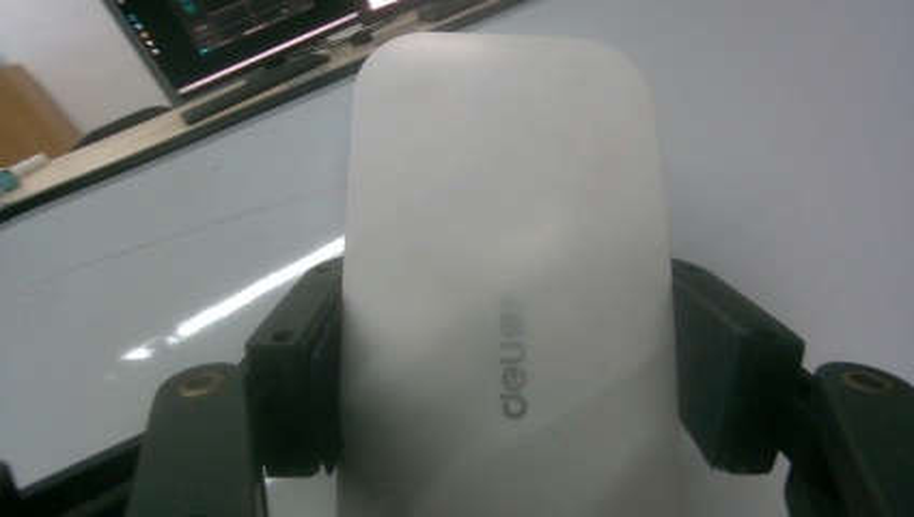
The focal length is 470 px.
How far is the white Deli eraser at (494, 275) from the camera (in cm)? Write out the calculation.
Actual span: about 6.1 cm
Endpoints: (345, 275), (669, 275)
Span in the image = 669 - 345 = 324 px
Depth = focal length * actual span / span in the image = 470 * 6.1 / 324 = 8.8 cm
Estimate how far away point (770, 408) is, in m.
0.071
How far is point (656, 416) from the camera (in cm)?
8.3
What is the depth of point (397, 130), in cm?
9.0
